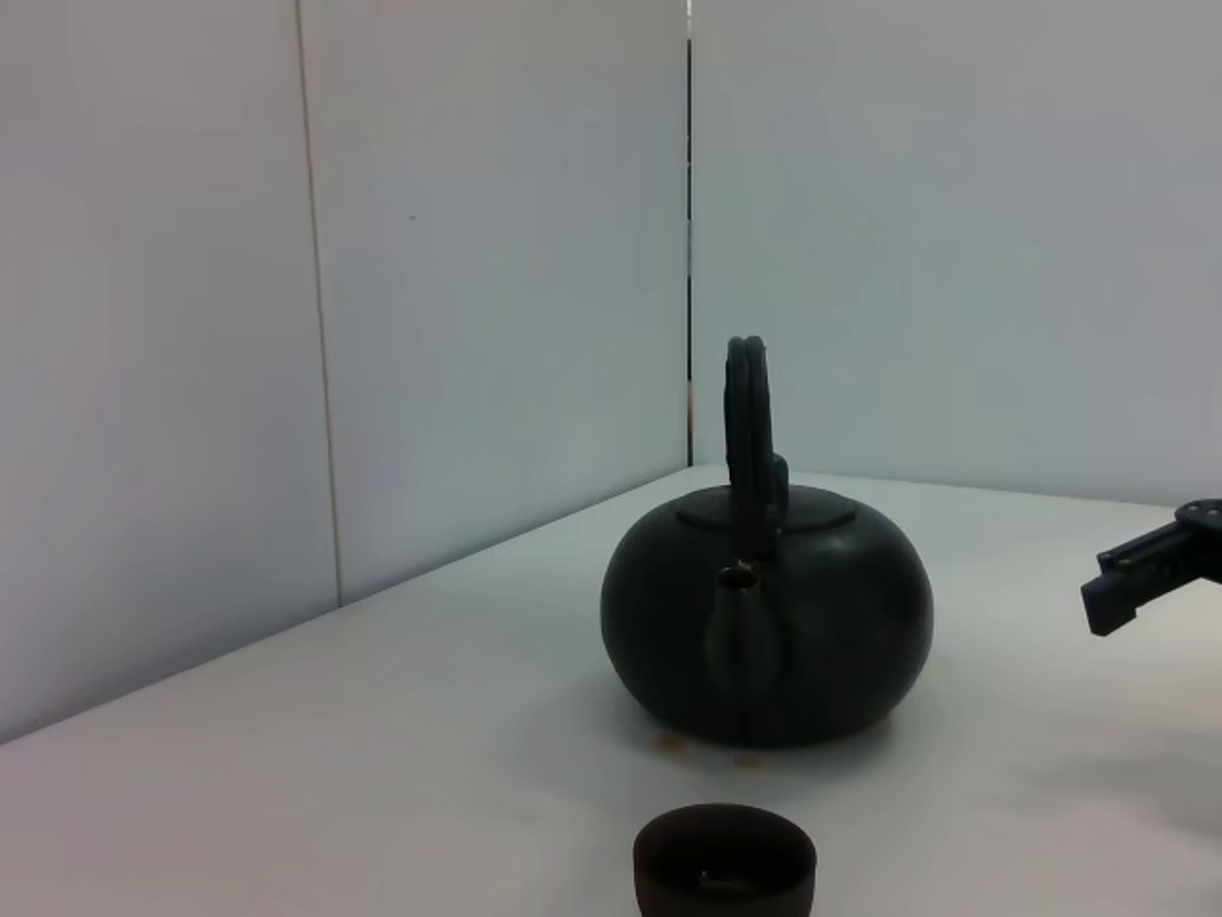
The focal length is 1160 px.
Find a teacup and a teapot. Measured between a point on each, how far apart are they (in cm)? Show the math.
Teacup: at (724, 870), depth ≈ 34.0 cm
Teapot: at (768, 619), depth ≈ 42.1 cm
Difference across the image ≈ 6.6 cm
Depth difference = 42.1 - 34.0 = 8.1 cm
Distance = sqrt(difference across the image^2 + depth difference^2) = sqrt(6.6^2 + 8.1^2) = 10.4 cm
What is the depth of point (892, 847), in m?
0.385
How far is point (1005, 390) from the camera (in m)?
0.846
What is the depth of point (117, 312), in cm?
52.4
